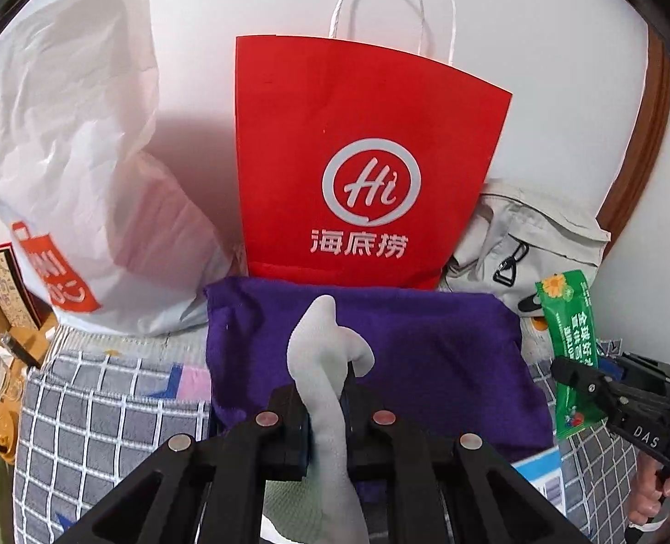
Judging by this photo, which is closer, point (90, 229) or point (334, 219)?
point (90, 229)

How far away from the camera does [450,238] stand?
0.922 ft

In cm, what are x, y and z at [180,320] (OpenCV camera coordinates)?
(-15.2, 4.6, 24.5)

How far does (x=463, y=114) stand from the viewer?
189mm

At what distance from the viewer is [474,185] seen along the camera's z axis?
23.8cm

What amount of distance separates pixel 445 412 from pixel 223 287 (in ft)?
0.845

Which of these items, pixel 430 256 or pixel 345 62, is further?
pixel 430 256

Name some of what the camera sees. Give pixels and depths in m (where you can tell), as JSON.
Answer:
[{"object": "white glove", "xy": [325, 387], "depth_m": 0.079}, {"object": "white Miniso plastic bag", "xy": [75, 180]}, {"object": "red paper bag", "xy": [360, 167], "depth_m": 0.219}, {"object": "purple towel", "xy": [419, 341], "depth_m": 0.306}]

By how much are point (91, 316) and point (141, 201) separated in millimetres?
130

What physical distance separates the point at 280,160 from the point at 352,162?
0.189 ft

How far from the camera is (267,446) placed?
6.4 centimetres

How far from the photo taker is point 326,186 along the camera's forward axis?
22.9 cm

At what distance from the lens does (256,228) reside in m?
0.257

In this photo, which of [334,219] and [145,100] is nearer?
[145,100]

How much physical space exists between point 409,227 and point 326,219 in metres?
0.080

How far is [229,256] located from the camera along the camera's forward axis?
0.296m

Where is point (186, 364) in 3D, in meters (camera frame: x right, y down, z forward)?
(-0.148, 0.091, 0.244)

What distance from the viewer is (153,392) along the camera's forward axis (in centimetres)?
21.3
